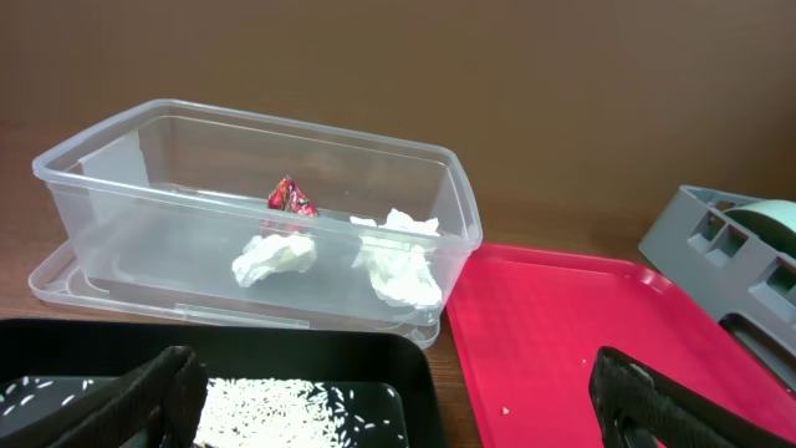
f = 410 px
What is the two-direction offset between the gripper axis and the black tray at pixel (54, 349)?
Left by 0.206 meters, down by 0.100 meters.

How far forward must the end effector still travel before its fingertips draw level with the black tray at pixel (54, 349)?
0.111 meters.

